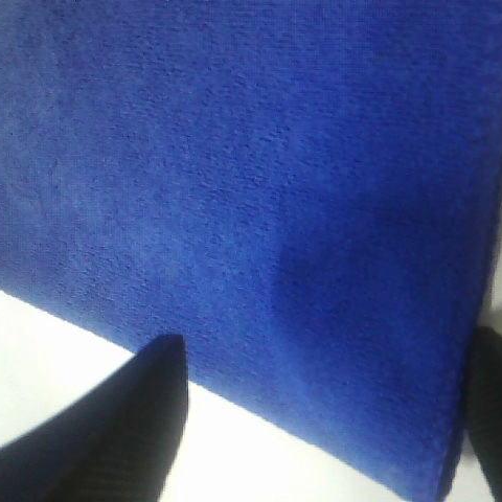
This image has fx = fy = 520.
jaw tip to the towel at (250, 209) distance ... 4 centimetres
